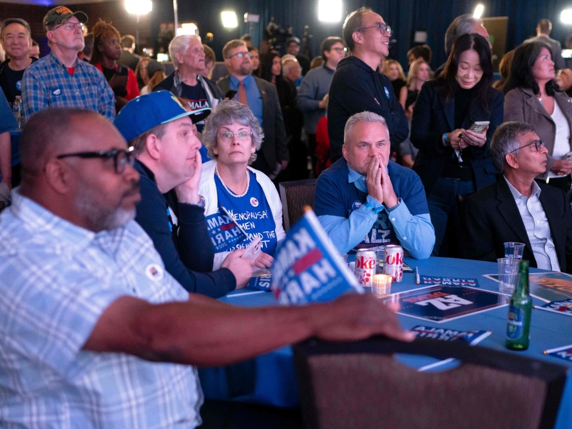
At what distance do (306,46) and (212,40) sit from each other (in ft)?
12.8

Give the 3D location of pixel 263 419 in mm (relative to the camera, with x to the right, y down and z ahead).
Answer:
(-67, 601, 1696)

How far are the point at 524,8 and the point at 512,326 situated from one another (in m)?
10.7

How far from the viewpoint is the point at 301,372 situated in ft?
3.45

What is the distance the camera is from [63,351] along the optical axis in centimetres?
107

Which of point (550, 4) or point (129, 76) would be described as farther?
point (550, 4)

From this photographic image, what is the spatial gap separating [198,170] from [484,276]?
117cm

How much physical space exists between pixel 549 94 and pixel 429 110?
1.02 meters

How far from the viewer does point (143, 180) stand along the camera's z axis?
1.90 meters

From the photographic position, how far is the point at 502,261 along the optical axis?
82.0 inches

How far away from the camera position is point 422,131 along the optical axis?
366cm

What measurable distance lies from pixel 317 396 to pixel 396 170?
1.80m

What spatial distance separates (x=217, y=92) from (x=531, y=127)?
251 cm

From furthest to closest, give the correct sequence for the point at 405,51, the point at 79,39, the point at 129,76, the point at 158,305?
the point at 405,51, the point at 129,76, the point at 79,39, the point at 158,305

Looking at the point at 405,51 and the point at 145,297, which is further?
the point at 405,51

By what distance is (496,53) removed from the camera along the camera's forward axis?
33.6ft

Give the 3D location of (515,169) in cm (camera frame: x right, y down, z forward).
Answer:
(119, -23, 297)

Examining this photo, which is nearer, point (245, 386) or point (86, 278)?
point (86, 278)

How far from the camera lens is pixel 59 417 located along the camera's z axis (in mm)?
1229

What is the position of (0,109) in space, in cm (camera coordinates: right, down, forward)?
(-176, -65, 361)

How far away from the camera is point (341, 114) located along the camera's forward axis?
145 inches

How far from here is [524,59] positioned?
3.91 meters

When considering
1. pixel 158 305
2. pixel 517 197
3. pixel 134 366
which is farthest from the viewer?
pixel 517 197
